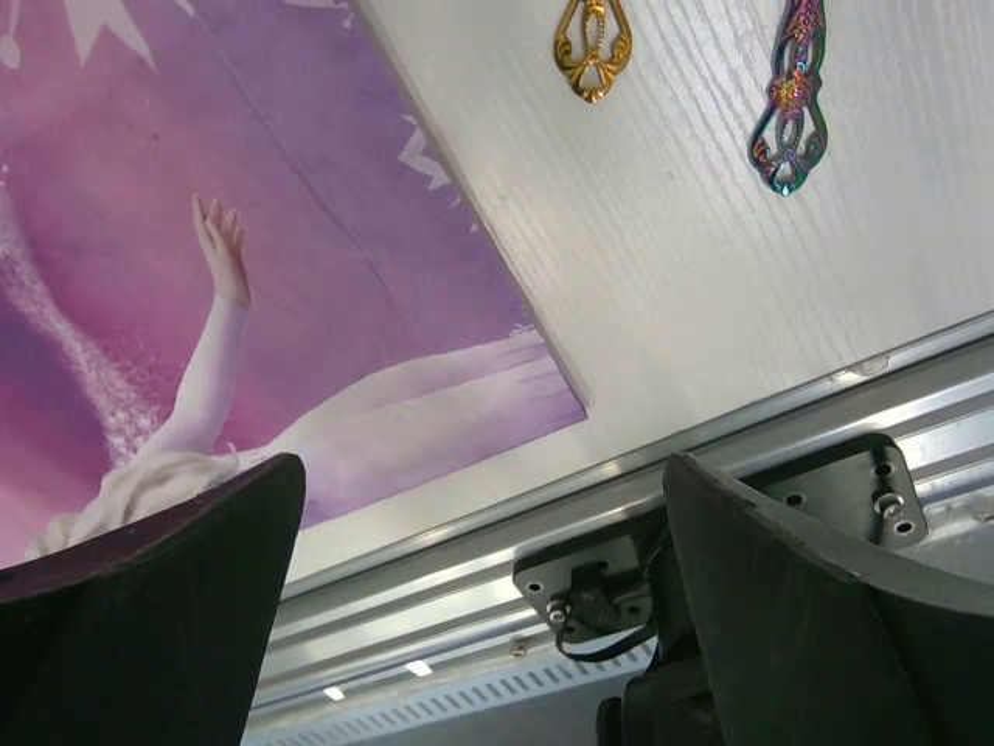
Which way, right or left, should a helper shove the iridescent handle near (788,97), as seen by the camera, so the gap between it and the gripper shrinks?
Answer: left
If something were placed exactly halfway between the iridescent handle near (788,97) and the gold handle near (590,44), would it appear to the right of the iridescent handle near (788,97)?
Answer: no
